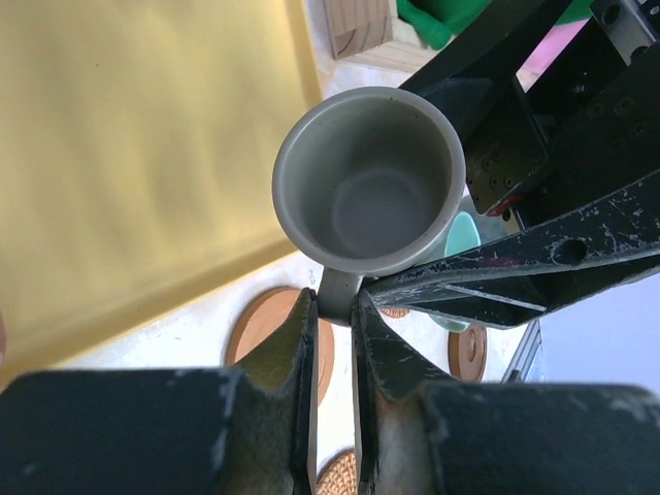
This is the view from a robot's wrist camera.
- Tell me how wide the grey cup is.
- 0.066 meters
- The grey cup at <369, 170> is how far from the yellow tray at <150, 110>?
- 0.107 meters
